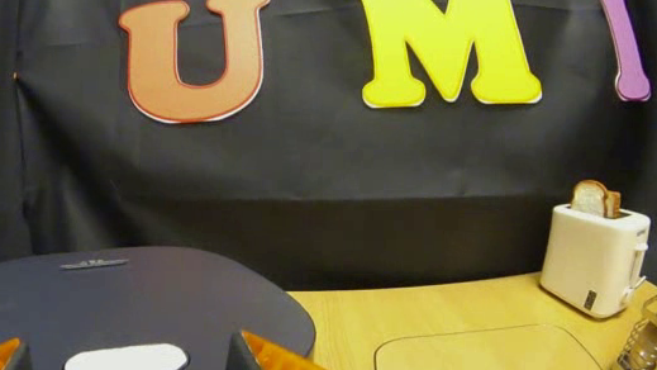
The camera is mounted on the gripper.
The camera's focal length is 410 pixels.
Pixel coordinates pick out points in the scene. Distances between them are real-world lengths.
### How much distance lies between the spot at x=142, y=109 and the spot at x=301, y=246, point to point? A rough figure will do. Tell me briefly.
The spot at x=142, y=109 and the spot at x=301, y=246 are 16in apart.

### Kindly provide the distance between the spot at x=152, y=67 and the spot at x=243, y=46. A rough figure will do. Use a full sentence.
From the spot at x=152, y=67 to the spot at x=243, y=46 it is 7in.

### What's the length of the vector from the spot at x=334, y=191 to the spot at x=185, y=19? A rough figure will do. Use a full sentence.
The vector from the spot at x=334, y=191 to the spot at x=185, y=19 has a length of 18in.

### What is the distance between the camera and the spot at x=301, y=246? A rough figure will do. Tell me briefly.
Measured from the camera, the spot at x=301, y=246 is 27in away.

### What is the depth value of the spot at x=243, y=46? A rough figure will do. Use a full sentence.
In camera coordinates, the spot at x=243, y=46 has a depth of 26in.

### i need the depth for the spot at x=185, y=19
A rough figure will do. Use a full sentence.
The distance between the lens and the spot at x=185, y=19 is 27in.

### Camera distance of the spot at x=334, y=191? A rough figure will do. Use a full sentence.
The spot at x=334, y=191 has a depth from the camera of 26in.

